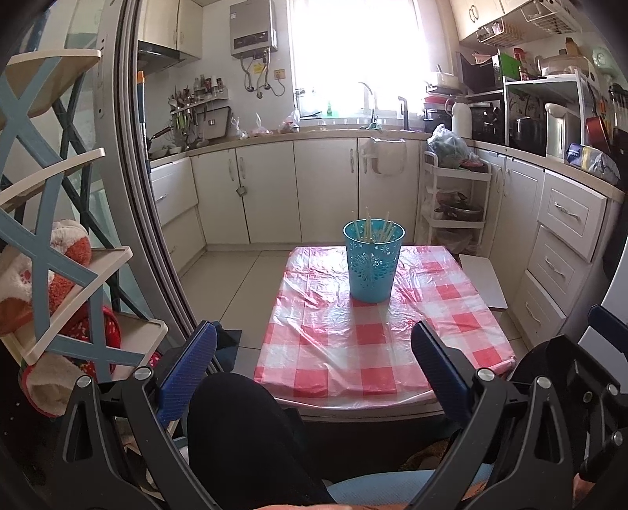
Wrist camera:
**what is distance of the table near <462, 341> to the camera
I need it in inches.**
About 15.2 inches

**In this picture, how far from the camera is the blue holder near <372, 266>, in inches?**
About 18.6 inches

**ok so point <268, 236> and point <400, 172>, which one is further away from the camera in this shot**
Point <268, 236>

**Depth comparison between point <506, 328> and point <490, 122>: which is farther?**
Point <490, 122>

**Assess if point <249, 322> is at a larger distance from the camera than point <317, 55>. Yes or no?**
No

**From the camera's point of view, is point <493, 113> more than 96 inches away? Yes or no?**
No

